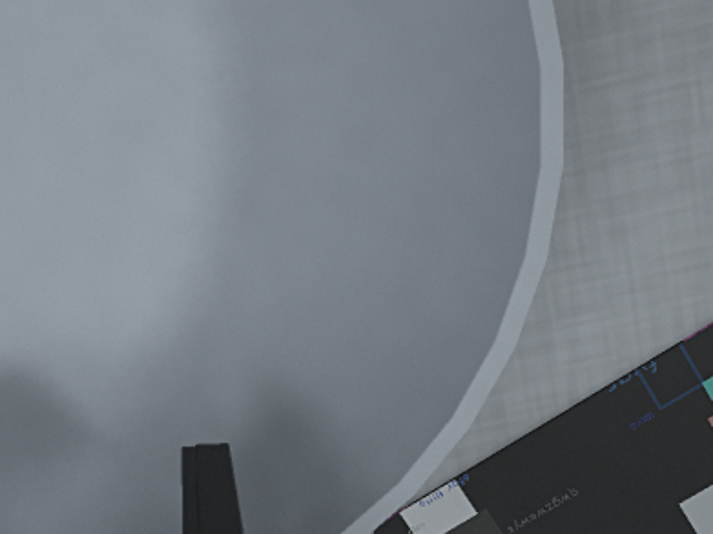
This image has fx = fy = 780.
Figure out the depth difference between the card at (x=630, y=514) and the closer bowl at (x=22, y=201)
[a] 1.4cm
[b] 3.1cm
b

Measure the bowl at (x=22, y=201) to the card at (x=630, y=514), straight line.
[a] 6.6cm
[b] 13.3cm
b

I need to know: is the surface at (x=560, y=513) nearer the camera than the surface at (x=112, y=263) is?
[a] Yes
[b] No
b

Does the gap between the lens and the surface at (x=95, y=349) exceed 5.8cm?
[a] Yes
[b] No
a

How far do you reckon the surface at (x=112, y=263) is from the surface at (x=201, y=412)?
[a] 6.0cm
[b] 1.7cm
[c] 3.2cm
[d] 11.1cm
c

